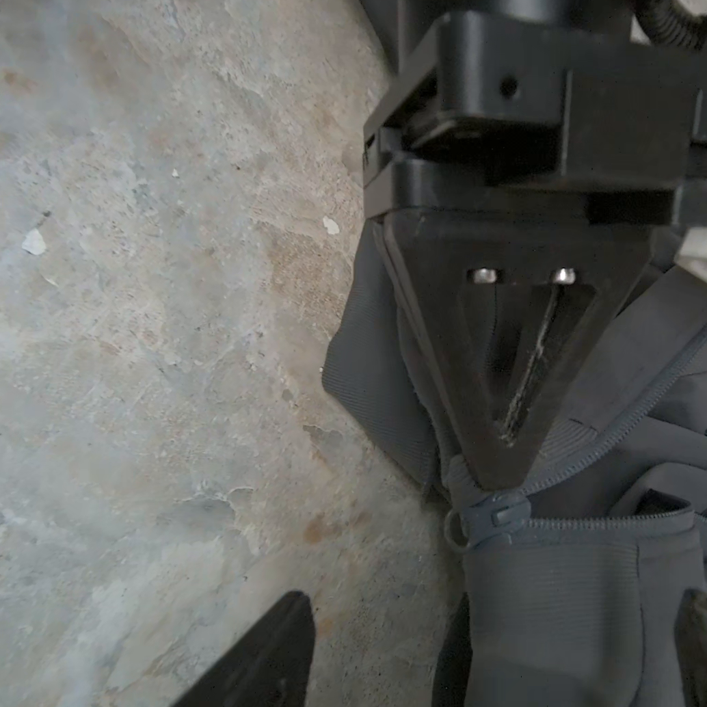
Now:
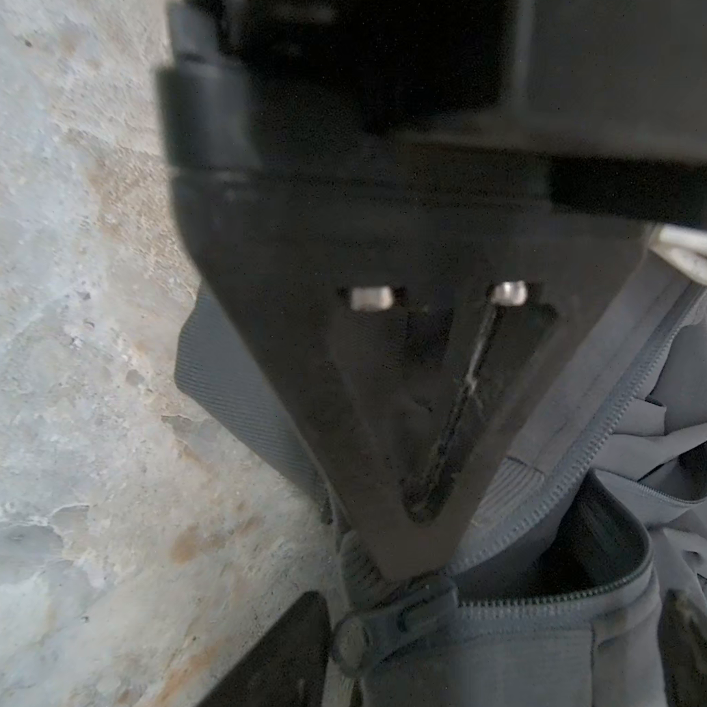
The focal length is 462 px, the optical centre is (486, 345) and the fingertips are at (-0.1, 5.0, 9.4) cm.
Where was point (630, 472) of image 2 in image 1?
[691, 500]
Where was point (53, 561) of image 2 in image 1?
[228, 529]
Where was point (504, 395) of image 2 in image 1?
[562, 350]
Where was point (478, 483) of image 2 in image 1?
[544, 420]
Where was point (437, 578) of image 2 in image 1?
[515, 493]
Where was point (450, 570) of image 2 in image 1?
[524, 490]
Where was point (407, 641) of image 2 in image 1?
[496, 533]
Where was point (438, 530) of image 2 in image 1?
[516, 452]
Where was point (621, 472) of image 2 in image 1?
[679, 494]
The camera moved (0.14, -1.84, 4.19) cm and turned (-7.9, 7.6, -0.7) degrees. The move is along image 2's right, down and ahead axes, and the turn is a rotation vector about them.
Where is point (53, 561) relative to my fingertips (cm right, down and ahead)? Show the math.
Match in image 1: (228, 529)
Lens distortion: small
Corrected for the turn = (228, 529) rotated by (7.9, -7.6, 0.7) degrees = (153, 467)
Disparity in x = 153 − 53 = 100 px
Pixels from centre = 153 − 486 = -333 px
Depth = (focal length × move right − pixels from centre × move ahead) / disparity = (462 × 0.14 − (-333) × 4.19) / 100 = (64.68 − (-1395.27)) / 100 = 1459.95 / 100 = 14.6 cm
Right of the camera ≈ -13.7 cm
Down from the camera ≈ 6.4 cm
Offset = (right, down, depth) − fingertips = (-13.7, 6.4, 14.6) − (-0.1, 5.0, 9.4) = (-13.6, 1.4, 5.2) cm
Would the fingertips close on that exact spot? no
